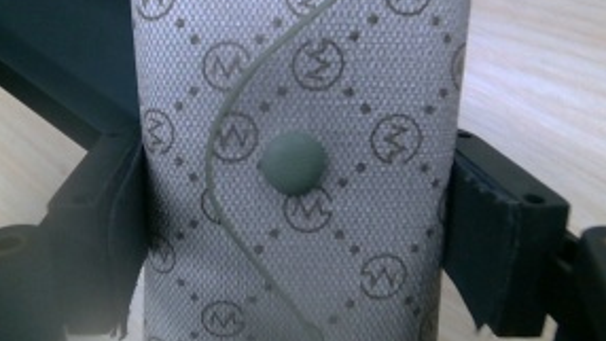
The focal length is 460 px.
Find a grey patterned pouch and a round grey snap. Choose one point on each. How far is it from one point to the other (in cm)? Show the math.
Grey patterned pouch: pixel (304, 134), depth ~ 7.2 cm
Round grey snap: pixel (293, 159), depth ~ 7.2 cm
Offset in the image plane ~ 0.4 cm
Depth offset = 7.2 - 7.2 = 0.0 cm
Straight-line distance = sqrt(offset in the image plane**2 + depth offset**2) = sqrt(0.4**2 + 0.0**2) = 0.4 cm
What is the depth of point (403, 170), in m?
0.073
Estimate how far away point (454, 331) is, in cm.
18.3
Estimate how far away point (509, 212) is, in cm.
6.6
